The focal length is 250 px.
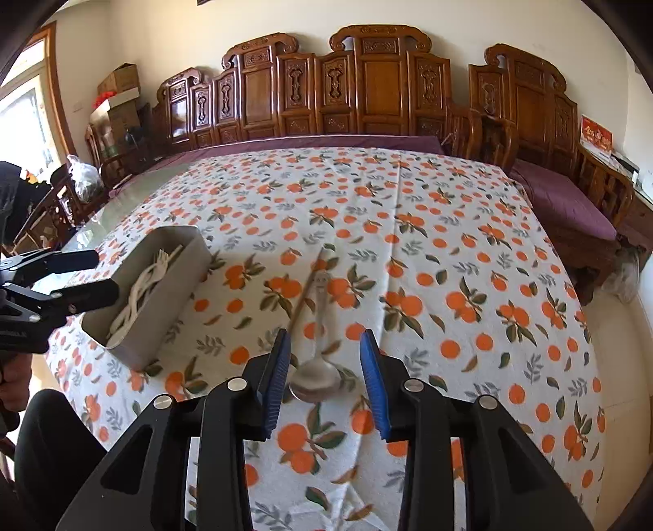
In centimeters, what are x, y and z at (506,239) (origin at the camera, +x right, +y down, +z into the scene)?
(28.8, -5.8, 32.2)

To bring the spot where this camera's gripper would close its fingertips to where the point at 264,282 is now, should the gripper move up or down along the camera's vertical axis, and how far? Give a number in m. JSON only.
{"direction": "up", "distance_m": 0.029}

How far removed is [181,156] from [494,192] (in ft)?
5.808

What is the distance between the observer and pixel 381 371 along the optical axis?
8.9 cm

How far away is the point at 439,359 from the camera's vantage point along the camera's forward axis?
21.1cm

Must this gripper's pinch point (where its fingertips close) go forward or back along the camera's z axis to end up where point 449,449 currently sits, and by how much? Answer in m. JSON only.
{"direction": "back", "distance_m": 0.082}

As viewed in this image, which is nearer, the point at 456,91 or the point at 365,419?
the point at 365,419

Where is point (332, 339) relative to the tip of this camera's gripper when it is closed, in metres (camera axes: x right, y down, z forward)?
(0.006, 0.026, 0.112)

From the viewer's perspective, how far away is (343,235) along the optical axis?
1.163ft

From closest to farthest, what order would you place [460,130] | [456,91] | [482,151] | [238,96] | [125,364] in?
[125,364], [482,151], [460,130], [456,91], [238,96]

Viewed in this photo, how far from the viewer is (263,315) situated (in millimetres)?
269

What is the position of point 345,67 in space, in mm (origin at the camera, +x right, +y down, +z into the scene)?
(102, -1073, 966)

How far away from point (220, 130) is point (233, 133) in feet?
0.387

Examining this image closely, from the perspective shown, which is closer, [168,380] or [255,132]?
[168,380]

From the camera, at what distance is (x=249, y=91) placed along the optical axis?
1.159m

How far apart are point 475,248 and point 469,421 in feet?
1.025

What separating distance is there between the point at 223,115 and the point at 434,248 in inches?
62.67

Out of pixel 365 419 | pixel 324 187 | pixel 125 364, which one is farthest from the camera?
pixel 324 187

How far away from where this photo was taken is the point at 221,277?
1.047 feet

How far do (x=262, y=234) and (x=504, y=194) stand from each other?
0.498 metres

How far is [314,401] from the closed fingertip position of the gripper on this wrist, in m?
0.094

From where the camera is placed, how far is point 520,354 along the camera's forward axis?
0.195m

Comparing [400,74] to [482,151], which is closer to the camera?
[482,151]

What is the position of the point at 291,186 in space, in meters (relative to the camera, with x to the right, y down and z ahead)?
(-0.069, -0.181, 0.489)

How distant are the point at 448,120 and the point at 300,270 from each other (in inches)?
44.60

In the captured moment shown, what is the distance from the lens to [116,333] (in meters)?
0.240

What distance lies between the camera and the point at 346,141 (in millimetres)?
1031
